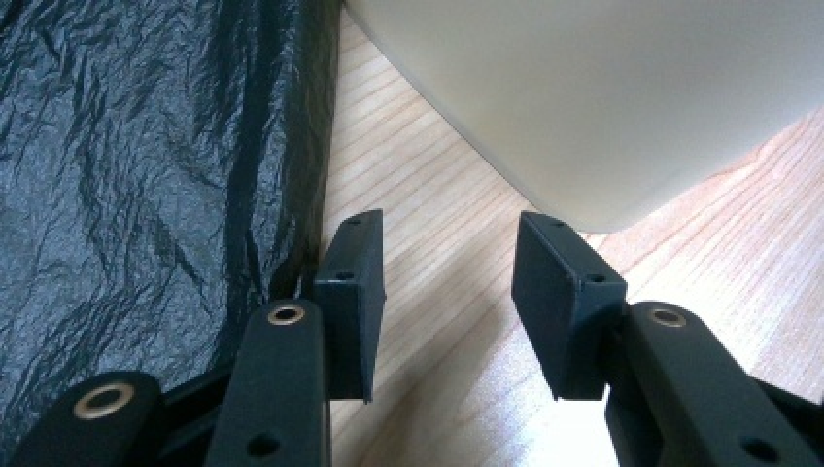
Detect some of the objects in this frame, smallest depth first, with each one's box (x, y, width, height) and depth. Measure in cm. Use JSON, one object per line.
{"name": "white plastic container", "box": [348, 0, 476, 232], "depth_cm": 9.6}
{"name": "black plastic bag", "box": [0, 0, 340, 465], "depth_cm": 11.5}

